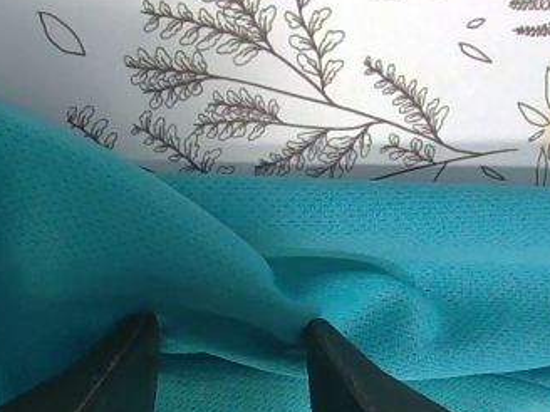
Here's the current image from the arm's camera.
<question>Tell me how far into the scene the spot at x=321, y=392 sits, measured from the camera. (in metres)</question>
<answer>0.116 m.</answer>
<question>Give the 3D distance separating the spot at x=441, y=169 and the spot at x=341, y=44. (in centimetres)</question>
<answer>4.0 cm.</answer>
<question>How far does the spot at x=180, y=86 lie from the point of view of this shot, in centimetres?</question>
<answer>12.7 cm.</answer>
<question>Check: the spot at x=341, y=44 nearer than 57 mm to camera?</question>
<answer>Nope.</answer>
